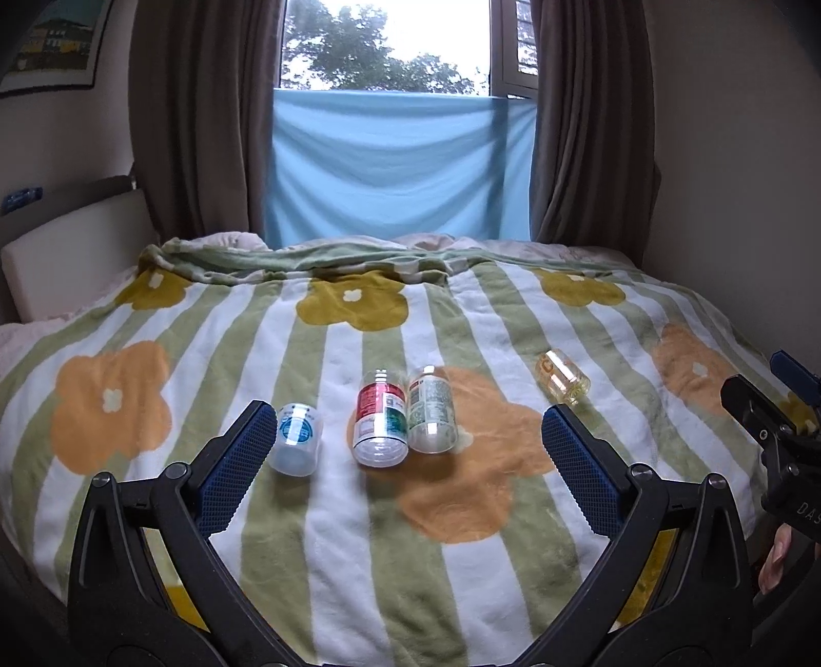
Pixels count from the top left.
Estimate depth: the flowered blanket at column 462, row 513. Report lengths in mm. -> Roughly 293mm.
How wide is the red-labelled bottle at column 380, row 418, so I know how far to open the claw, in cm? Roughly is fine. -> About 6cm, judging by the image.
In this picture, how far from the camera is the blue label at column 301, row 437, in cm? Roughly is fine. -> It's roughly 32cm from the lens.
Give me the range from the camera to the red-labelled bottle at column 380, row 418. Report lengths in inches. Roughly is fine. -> 14in or so.
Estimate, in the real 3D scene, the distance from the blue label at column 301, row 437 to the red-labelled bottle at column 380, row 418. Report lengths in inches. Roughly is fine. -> ~4in
